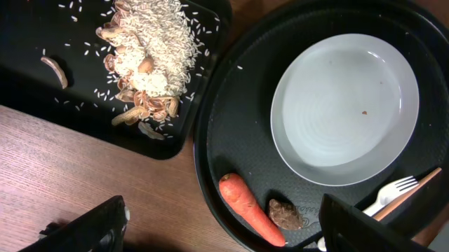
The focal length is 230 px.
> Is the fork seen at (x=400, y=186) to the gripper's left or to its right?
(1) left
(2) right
2
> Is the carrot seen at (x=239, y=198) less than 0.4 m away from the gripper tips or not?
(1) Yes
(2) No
1
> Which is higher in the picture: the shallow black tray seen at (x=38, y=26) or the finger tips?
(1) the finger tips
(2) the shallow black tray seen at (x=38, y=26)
2
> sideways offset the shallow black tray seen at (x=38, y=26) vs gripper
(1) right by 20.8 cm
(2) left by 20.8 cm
2
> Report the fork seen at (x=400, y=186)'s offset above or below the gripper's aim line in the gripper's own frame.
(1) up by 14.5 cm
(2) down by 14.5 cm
2
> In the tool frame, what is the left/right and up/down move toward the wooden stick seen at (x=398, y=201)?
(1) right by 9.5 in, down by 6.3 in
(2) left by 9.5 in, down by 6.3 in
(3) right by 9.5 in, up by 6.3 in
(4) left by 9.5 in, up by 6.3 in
1
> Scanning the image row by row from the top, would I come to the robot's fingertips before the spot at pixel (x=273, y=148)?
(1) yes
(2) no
2
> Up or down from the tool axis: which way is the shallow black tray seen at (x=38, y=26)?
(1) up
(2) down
1
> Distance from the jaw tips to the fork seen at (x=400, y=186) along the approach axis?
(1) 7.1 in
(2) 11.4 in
1
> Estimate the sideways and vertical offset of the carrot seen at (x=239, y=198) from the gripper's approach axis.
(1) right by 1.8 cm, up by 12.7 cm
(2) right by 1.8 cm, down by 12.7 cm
2
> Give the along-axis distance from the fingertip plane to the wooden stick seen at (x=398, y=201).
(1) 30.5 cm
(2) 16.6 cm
2
